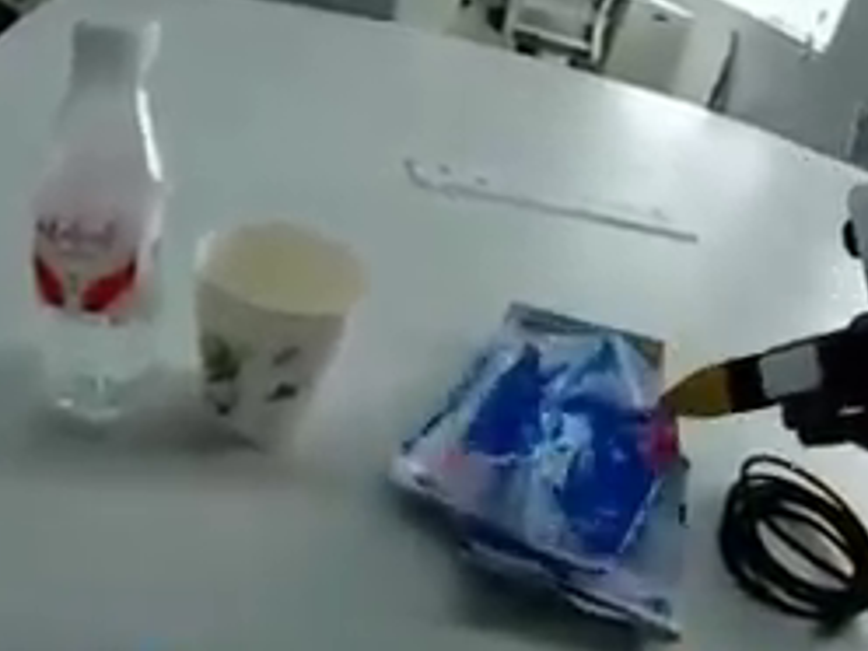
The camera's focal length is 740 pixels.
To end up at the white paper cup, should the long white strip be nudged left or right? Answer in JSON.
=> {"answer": "left"}
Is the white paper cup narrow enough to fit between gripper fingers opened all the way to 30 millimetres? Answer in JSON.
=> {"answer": false}
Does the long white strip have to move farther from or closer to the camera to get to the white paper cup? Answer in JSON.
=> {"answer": "closer"}
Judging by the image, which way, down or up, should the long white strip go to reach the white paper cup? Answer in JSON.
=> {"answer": "down"}
